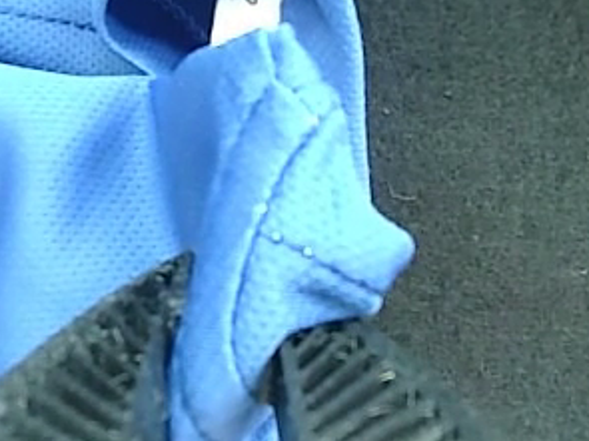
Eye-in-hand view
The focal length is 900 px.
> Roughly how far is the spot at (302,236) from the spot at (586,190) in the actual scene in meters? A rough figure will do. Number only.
0.10
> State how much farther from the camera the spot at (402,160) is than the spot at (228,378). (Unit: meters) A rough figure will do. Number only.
0.08
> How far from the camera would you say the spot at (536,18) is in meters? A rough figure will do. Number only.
0.19
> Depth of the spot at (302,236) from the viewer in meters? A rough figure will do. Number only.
0.12
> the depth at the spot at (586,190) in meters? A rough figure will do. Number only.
0.20
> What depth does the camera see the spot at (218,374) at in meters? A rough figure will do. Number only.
0.12
